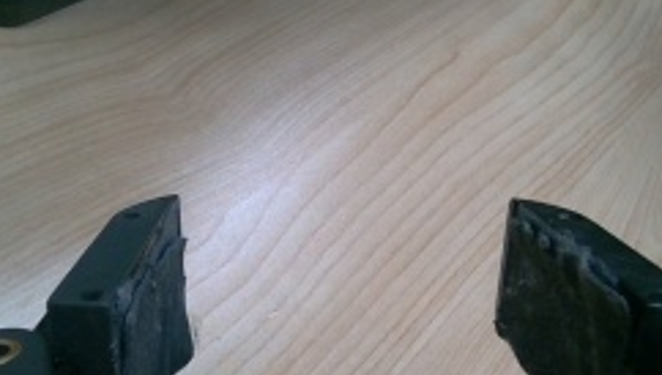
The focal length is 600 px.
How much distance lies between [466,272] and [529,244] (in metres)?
0.140

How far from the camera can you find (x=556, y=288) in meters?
0.088

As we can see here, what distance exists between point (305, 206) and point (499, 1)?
0.187 m

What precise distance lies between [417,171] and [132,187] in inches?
4.52

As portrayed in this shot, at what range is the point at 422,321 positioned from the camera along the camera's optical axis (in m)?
0.212

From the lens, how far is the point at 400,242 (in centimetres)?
22.5

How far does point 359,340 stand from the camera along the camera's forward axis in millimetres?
197

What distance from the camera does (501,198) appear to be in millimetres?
260

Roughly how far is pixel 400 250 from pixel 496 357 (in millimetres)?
52

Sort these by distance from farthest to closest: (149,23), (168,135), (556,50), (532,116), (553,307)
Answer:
(556,50)
(532,116)
(149,23)
(168,135)
(553,307)

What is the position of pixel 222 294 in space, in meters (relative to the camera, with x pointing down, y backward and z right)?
(0.034, -0.184, -0.034)

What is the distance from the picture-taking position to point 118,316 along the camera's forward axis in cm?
7.0

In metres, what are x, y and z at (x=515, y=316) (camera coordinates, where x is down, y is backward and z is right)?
(0.021, -0.099, 0.030)

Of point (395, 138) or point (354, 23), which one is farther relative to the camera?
point (354, 23)

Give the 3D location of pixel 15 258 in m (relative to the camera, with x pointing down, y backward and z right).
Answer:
(0.020, -0.162, -0.090)

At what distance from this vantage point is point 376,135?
246 millimetres

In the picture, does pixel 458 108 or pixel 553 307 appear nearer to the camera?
pixel 553 307

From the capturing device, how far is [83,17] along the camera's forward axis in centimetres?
21.3

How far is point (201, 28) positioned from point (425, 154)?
0.104 meters

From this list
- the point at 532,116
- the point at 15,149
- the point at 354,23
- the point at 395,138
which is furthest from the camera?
the point at 532,116

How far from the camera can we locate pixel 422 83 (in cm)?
27.4

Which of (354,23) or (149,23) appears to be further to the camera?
(354,23)

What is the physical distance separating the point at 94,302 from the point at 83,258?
0.040 feet
